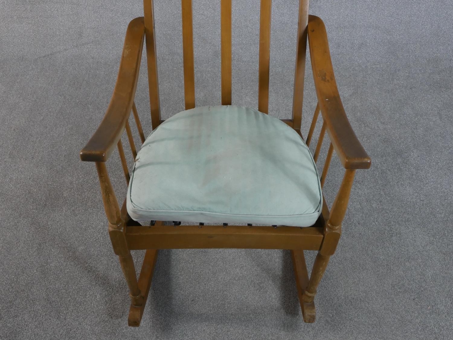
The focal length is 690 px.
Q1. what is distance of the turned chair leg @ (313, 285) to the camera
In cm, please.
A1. roughly 191.4 centimetres

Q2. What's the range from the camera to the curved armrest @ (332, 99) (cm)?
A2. roughly 174.4 centimetres

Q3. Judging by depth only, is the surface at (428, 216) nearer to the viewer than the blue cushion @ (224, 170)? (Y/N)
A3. N

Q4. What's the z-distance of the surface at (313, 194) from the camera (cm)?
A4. roughly 170.9 centimetres

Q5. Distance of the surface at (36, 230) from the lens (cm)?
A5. roughly 225.3 centimetres

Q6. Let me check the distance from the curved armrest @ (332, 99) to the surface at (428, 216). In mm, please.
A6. roughly 793 millimetres

